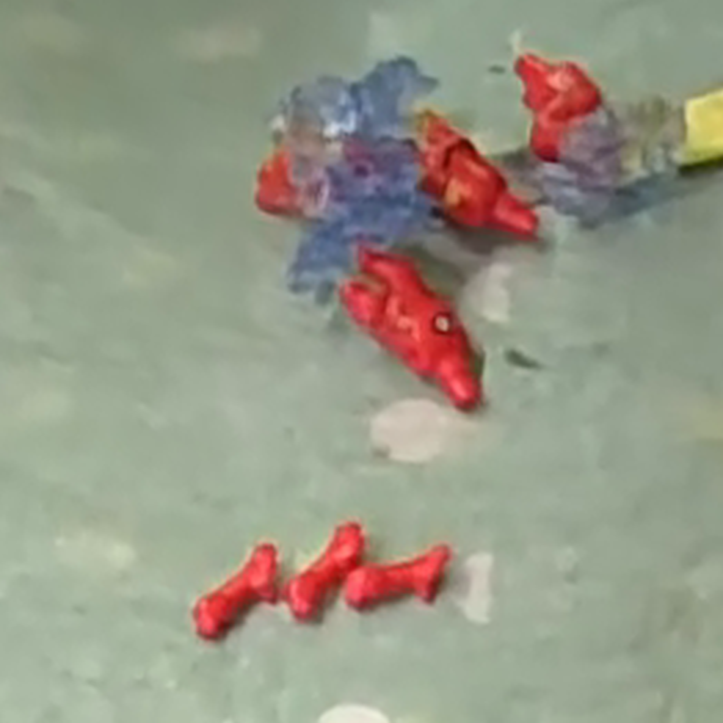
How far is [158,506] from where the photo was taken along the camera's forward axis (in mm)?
385

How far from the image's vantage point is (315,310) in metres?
0.412

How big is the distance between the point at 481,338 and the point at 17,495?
11.1 centimetres

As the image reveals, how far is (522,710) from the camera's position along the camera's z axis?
1.146ft

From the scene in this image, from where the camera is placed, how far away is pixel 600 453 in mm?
383

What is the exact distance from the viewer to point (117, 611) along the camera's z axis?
0.369m

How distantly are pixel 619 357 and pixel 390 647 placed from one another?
0.089 meters

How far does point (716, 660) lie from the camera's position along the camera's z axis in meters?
0.353

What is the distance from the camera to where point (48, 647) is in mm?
364

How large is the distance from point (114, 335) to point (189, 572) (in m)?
0.068

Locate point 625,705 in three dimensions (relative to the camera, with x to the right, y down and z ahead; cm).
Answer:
(5.3, 6.9, 34.8)

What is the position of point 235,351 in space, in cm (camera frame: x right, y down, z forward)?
(-2.9, -0.2, 40.8)

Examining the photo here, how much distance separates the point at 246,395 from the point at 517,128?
0.100m

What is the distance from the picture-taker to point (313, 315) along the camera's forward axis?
0.412 metres

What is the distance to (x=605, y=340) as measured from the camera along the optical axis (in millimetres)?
401

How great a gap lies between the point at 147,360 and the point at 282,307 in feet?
0.111

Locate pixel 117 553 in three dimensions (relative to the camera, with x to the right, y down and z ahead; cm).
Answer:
(-5.3, 4.2, 37.8)
